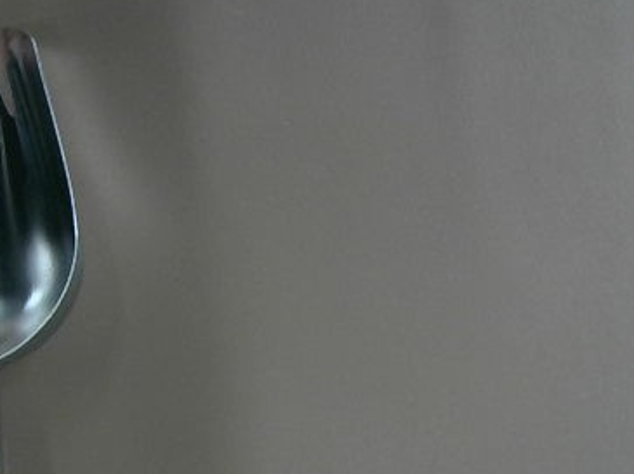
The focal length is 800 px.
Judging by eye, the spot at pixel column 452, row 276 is 355 mm from the camera.
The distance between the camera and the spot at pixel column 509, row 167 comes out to 352 mm.
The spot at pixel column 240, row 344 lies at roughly 363 mm from the camera.
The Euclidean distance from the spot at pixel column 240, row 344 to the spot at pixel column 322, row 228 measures 64 mm.
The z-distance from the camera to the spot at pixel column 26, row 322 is 346 mm.
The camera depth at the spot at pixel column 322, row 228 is 359 mm.
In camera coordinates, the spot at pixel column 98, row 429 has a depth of 368 mm.
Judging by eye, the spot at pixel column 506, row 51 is 352 mm from the camera.
